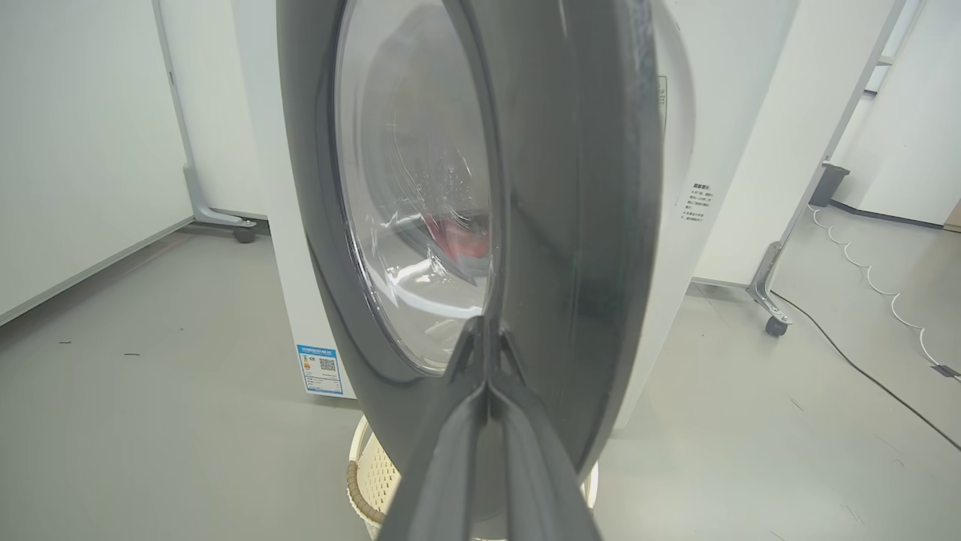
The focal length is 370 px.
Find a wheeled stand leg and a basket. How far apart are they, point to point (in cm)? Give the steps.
Wheeled stand leg: at (775, 327), depth ≈ 95.9 cm
Basket: at (372, 472), depth ≈ 42.8 cm
Difference across the image ≈ 91.9 cm
Depth difference = 95.9 − 42.8 = 53.1 cm
Total distance = √(difference across the image² + depth difference²) = √(91.9² + 53.1²) = 106.1 cm
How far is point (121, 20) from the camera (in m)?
0.71
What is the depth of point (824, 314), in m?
1.09
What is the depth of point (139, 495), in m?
0.45
